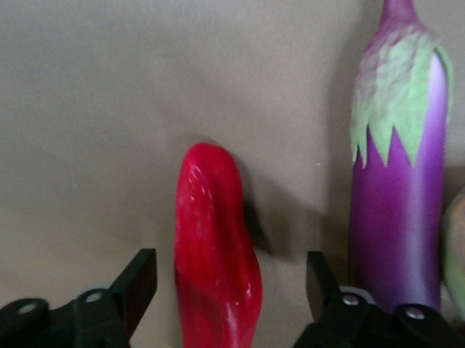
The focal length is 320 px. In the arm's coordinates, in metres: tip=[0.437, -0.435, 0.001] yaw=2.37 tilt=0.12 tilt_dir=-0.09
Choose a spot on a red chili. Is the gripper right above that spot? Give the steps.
Red chili: at (218, 278)
Spot straight below the gripper: (231, 274)
Gap right in the image: about 0.000 m
Gap up in the image: about 0.017 m
Image right, in the arm's axes = (cos(yaw), sin(yaw)) = (cos(2.37), sin(2.37)) = (-0.717, 0.697)
Image up, in the arm's axes = (-sin(yaw), cos(yaw)) = (-0.697, -0.717)
Move = gap right * image right + gap up * image up = 0.000 * (-0.717, 0.697) + 0.017 * (-0.697, -0.717) = (-0.012, -0.012) m
New position = tip + move = (0.437, -0.435) + (-0.012, -0.012) = (0.425, -0.447) m
Length of the move = sqrt((-0.012)^2 + (-0.012)^2) = 0.017 m
Lined up (within 0.02 m)? 0.017 < 0.02, so yes
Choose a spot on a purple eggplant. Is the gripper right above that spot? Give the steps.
Purple eggplant: at (401, 101)
Spot straight below the gripper: (231, 274)
Gap right in the image: about 0.069 m
Gap up in the image: about 0.087 m
Image right, in the arm's axes = (cos(yaw), sin(yaw)) = (cos(2.37), sin(2.37)) = (-0.717, 0.697)
Image up, in the arm's axes = (-sin(yaw), cos(yaw)) = (-0.697, -0.717)
Move = gap right * image right + gap up * image up = 0.069 * (-0.717, 0.697) + 0.087 * (-0.697, -0.717) = (-0.110, -0.014) m
New position = tip + move = (0.437, -0.435) + (-0.110, -0.014) = (0.327, -0.449) m
Length of the move = sqrt((-0.110)^2 + (-0.014)^2) = 0.111 m
Lined up (within 0.02 m)? 0.111 >= 0.02, so no
